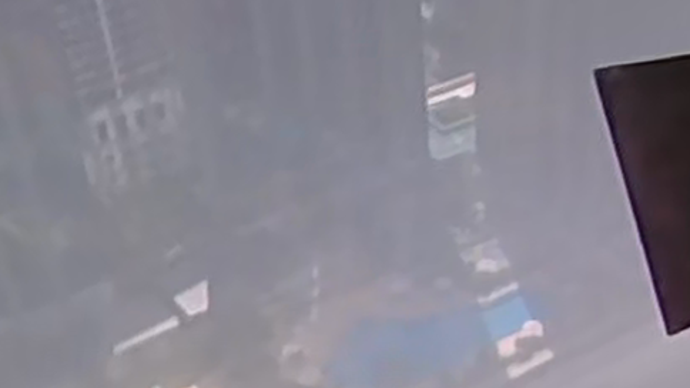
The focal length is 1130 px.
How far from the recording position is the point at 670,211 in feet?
1.883

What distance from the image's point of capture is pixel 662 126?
58.2 cm

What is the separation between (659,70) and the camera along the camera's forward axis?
58.6 centimetres

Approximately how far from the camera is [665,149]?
0.580m

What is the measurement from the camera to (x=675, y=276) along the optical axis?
568mm

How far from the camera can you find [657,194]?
1.893ft

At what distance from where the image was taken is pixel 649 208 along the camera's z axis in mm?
577

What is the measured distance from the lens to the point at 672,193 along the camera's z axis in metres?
0.575

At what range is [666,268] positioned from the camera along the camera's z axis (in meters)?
0.571
